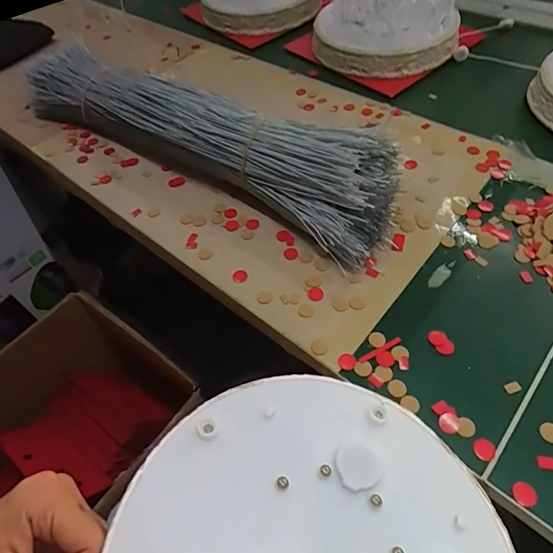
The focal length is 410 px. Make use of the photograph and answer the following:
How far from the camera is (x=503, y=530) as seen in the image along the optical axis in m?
0.233

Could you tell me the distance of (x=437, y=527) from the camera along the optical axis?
0.751 ft

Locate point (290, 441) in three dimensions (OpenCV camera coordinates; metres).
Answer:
(0.009, 0.102, 0.253)

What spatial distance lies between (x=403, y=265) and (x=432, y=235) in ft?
0.157

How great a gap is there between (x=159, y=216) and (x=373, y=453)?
0.319 meters

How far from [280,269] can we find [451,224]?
6.85 inches

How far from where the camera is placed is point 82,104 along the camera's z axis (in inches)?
21.43

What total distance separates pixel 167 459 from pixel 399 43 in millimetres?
559

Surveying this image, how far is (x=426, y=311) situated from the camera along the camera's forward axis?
0.348m

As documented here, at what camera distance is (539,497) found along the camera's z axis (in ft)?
0.863

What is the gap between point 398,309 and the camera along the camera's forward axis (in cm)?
35.3

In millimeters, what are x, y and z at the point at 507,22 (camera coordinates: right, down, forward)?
(339, -373, 602)

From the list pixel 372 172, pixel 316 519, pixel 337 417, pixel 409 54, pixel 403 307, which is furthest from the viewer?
pixel 409 54

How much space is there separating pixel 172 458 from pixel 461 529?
0.550 feet

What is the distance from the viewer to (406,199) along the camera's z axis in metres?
0.422

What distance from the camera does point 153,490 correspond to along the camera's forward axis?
227mm

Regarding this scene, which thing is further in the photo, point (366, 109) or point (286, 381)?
point (366, 109)

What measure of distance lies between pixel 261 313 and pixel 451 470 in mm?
186

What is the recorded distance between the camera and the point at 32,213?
0.780 meters

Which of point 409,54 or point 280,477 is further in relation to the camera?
point 409,54

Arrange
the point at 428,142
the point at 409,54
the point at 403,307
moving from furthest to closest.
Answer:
the point at 409,54, the point at 428,142, the point at 403,307

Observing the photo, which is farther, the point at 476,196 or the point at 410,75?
the point at 410,75

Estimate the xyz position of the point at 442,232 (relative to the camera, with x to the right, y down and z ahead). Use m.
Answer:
(0.161, -0.042, 0.399)
